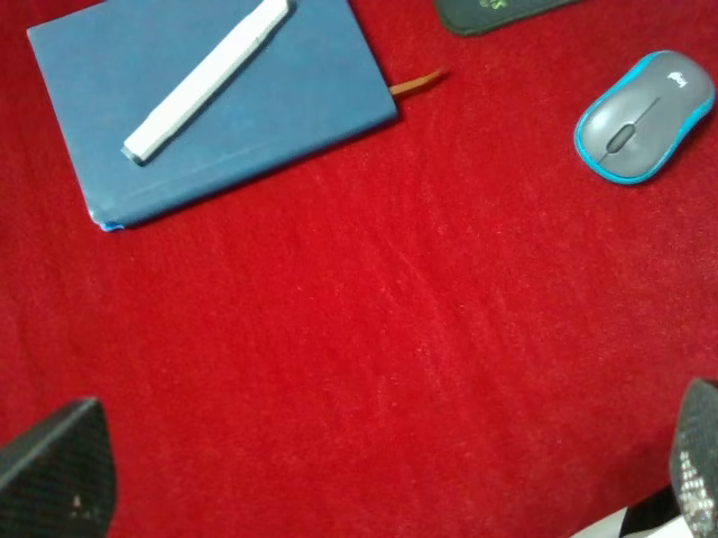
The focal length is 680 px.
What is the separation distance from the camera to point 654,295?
428mm

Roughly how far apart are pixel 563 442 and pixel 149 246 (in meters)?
0.287

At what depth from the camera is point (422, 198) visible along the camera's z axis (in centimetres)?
44.9

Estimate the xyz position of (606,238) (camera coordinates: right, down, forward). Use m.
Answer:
(0.159, -0.017, 0.438)

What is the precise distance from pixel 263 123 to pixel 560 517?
0.303 meters

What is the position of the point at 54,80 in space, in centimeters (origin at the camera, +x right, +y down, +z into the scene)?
(-20.2, -12.4, 46.0)

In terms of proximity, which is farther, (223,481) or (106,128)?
(106,128)

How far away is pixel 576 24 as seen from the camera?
47.5 cm

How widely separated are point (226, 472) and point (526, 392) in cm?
18.7

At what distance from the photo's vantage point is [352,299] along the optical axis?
0.434 m

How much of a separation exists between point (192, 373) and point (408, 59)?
25.5 centimetres

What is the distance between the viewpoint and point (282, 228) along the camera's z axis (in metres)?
0.448

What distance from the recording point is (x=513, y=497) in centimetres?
40.2

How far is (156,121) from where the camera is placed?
437mm

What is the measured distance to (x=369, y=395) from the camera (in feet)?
1.375

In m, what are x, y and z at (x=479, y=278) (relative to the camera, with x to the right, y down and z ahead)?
(0.078, 0.008, 0.435)

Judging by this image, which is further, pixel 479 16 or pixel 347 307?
pixel 479 16

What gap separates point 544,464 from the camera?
0.406m

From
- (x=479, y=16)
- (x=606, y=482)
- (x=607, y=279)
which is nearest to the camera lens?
(x=606, y=482)

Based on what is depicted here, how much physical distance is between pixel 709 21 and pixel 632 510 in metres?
0.328

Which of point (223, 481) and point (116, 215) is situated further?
point (116, 215)

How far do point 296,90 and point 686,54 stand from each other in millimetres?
264

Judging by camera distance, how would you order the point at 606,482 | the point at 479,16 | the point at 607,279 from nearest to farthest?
the point at 606,482 < the point at 607,279 < the point at 479,16
